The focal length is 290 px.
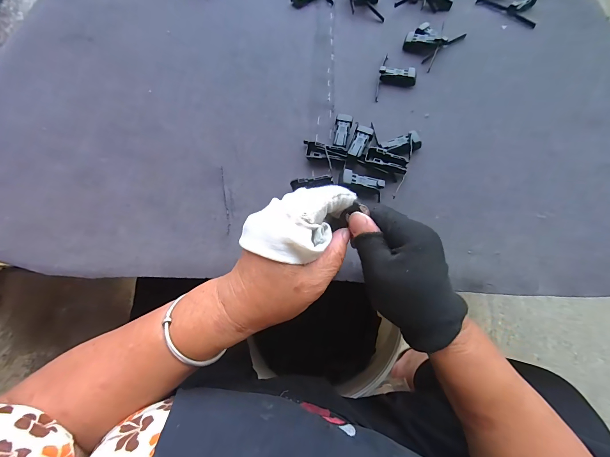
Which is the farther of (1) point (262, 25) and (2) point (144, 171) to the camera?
(1) point (262, 25)

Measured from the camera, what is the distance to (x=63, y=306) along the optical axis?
516 mm

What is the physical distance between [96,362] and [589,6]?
0.750 m

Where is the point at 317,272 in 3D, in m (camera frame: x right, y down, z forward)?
(0.009, 0.033, 0.218)

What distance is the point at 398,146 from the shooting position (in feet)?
1.117

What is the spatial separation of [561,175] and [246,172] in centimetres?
35.6

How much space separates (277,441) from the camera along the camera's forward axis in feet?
0.643

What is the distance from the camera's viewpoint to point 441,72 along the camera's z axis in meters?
0.399

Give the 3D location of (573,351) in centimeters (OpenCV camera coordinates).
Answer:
(66.1, 30.3, 72.5)

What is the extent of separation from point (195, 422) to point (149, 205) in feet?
0.760

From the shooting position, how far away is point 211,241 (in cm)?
31.9

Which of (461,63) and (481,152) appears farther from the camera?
(461,63)

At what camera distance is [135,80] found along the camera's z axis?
0.420m

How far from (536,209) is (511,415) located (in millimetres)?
211

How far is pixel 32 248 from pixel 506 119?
0.569 m

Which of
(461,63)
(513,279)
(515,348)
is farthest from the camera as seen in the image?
(515,348)

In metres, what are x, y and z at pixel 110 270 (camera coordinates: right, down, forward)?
(-0.205, 0.044, 0.311)

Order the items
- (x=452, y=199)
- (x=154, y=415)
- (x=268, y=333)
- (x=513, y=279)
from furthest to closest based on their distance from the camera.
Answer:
(x=268, y=333) > (x=452, y=199) > (x=513, y=279) > (x=154, y=415)

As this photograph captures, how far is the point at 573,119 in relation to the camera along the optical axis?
35.8 centimetres

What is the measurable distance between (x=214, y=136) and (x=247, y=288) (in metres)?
0.240

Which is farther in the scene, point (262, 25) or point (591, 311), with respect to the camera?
point (591, 311)

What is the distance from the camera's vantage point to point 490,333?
75.0cm

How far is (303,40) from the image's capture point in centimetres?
43.8
